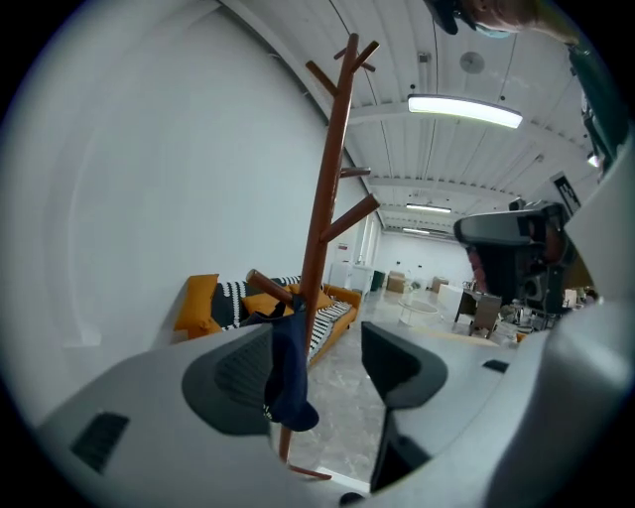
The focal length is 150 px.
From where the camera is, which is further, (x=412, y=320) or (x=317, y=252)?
(x=412, y=320)

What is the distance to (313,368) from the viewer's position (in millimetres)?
1049

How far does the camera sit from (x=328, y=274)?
92.20 inches

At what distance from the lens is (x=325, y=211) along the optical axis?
0.698ft

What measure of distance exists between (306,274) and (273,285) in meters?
0.050

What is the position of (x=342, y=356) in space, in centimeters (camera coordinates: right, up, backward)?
(23.2, -97.8, -125.4)

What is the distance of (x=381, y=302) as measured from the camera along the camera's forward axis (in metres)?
3.195

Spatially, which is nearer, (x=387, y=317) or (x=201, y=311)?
(x=201, y=311)

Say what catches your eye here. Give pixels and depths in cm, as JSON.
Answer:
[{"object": "coat stand", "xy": [323, 218], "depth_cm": 21.1}]

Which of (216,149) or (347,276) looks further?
(347,276)

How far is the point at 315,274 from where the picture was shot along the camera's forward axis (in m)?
0.212

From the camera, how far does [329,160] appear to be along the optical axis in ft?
0.710

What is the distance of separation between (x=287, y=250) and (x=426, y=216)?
15.763 ft

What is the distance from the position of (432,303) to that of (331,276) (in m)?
3.385

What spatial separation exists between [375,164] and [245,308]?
9.918ft

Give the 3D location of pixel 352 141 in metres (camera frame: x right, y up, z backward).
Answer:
(0.532, 1.754, -1.973)

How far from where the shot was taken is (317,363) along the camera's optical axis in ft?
3.670

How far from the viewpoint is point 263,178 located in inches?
43.44
